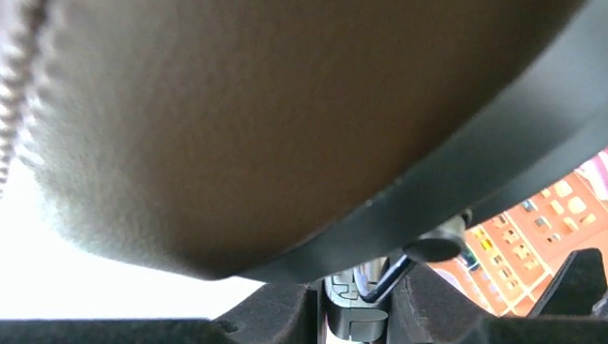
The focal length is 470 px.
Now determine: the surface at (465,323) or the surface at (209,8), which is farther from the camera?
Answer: The farther one is the surface at (465,323).
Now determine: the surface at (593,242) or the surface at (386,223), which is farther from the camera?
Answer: The farther one is the surface at (593,242).
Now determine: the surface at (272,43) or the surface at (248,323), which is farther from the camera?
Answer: The farther one is the surface at (248,323).
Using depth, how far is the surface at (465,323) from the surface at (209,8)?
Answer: About 2 in, straight-line.
